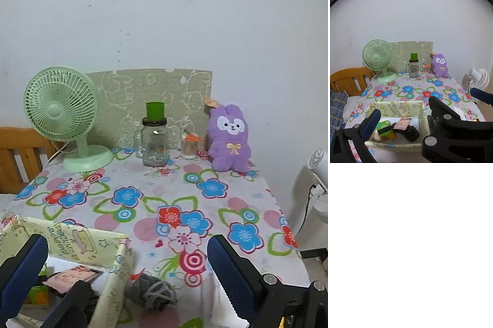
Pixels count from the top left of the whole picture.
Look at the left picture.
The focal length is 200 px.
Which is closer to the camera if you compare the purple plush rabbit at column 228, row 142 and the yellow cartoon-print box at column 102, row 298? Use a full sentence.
Of the purple plush rabbit at column 228, row 142 and the yellow cartoon-print box at column 102, row 298, nearest the camera position is the yellow cartoon-print box.

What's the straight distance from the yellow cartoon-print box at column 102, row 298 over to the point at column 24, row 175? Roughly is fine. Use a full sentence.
Taking depth into account, the yellow cartoon-print box at column 102, row 298 and the point at column 24, row 175 are 0.90m apart.

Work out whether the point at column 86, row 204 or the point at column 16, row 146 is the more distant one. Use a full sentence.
In terms of distance to the camera, between the point at column 86, row 204 and the point at column 16, row 146 the larger belongs to the point at column 16, row 146.

